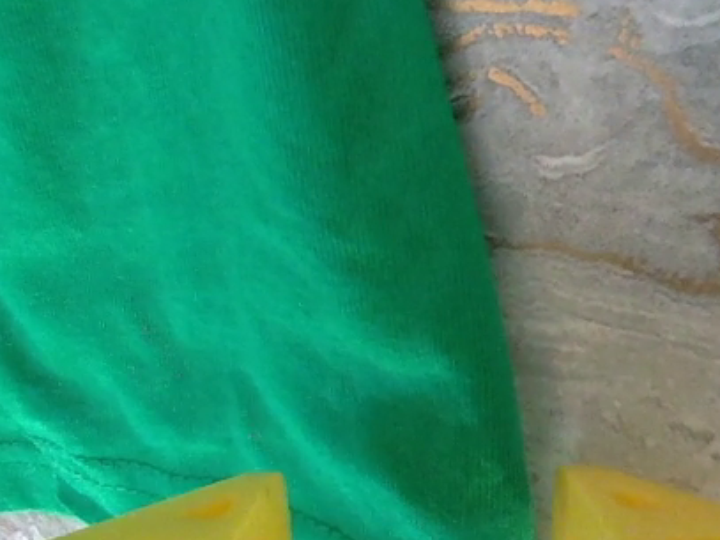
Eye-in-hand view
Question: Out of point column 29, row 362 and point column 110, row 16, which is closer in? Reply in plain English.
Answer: Point column 110, row 16.

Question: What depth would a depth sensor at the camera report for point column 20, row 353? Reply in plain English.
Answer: Roughly 14.0 centimeters from the viewpoint.

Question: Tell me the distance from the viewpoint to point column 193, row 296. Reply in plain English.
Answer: Close to 11.8 centimeters.

